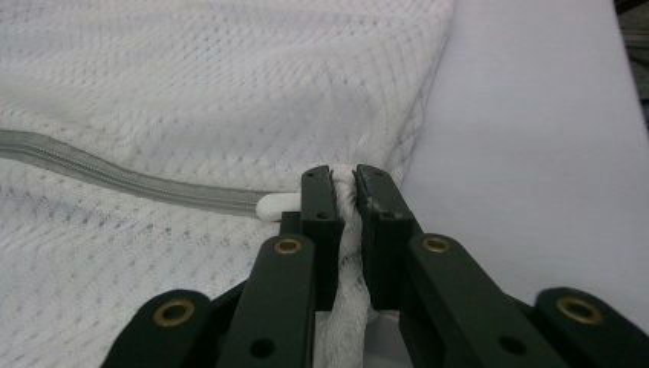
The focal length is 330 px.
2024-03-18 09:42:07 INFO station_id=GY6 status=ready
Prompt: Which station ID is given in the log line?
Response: GY6

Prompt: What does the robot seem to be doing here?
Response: It seems to be gripping the edge of a white mesh bag near its zipper, perhaps to hold it or zip it.

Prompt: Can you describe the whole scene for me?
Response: A black two-jawed gripper is pinching a fold of white mesh fabric beside the end of a grey zipper. The fabric lies on a plain, pale surface that fills most of the right side. A small dark area shows in the top right corner.

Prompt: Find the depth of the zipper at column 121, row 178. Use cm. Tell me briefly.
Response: Roughly 14.7 cm from the viewpoint.

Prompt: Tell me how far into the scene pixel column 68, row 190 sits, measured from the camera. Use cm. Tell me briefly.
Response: The camera is 14.4 cm from pixel column 68, row 190.

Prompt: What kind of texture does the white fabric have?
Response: A mesh with small holes

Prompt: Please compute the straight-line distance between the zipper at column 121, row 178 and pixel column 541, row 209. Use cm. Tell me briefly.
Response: About 16.6 cm, straight-line.

